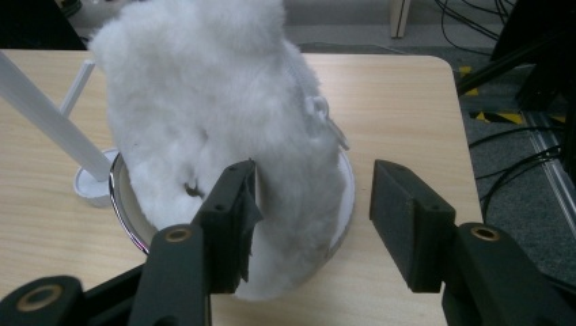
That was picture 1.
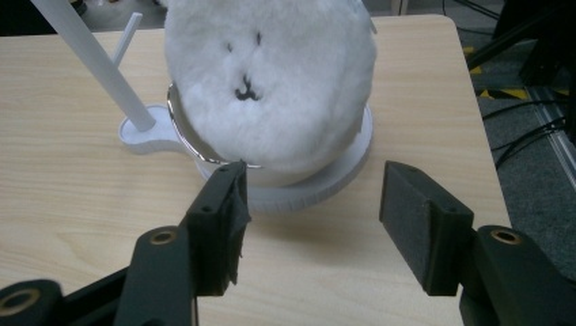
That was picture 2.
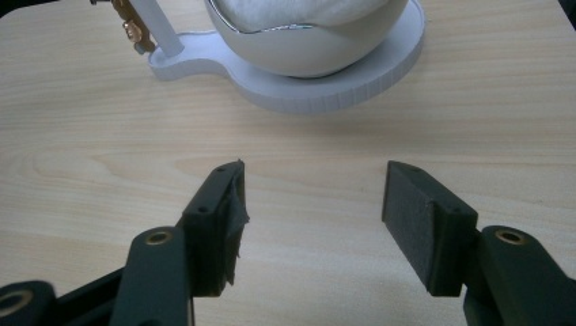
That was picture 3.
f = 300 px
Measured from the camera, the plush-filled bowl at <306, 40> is 6.5 inches away.
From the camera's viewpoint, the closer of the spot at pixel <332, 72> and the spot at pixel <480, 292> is the spot at pixel <480, 292>.
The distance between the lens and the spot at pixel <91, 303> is 2.4 inches.
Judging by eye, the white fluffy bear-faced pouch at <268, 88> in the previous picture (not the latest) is 6.2 inches from the camera.
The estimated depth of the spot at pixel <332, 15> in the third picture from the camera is 5.8 inches.
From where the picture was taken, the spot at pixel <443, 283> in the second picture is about 2.9 inches away.
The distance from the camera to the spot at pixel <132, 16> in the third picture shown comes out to 10.4 inches.
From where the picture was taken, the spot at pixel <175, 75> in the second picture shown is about 8.0 inches away.
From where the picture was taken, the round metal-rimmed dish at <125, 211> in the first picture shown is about 6.6 inches away.
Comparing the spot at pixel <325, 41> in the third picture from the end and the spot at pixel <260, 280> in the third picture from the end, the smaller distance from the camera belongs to the spot at pixel <260, 280> in the third picture from the end.
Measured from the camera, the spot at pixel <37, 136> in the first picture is 13.3 inches away.
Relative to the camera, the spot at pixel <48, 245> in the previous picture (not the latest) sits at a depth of 10.0 inches.
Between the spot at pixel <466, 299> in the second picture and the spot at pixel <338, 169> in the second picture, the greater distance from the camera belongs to the spot at pixel <338, 169> in the second picture.
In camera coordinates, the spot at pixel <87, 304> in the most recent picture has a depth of 2.3 inches.
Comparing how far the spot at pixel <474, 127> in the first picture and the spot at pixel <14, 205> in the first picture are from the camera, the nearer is the spot at pixel <14, 205> in the first picture.
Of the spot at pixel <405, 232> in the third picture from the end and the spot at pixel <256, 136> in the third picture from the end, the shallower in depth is the spot at pixel <405, 232> in the third picture from the end.
